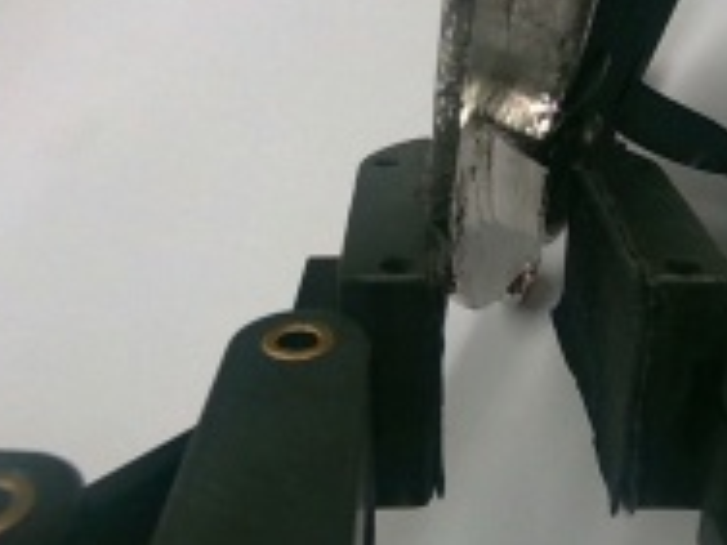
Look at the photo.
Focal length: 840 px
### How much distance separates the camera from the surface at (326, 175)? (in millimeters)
206 millimeters

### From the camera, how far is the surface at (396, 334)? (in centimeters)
8.5 centimeters

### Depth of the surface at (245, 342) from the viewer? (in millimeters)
80 millimeters

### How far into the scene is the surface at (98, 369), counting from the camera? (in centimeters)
19.9 centimeters

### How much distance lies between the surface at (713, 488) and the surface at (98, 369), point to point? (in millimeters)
151 millimeters

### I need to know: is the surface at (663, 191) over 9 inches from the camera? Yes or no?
no

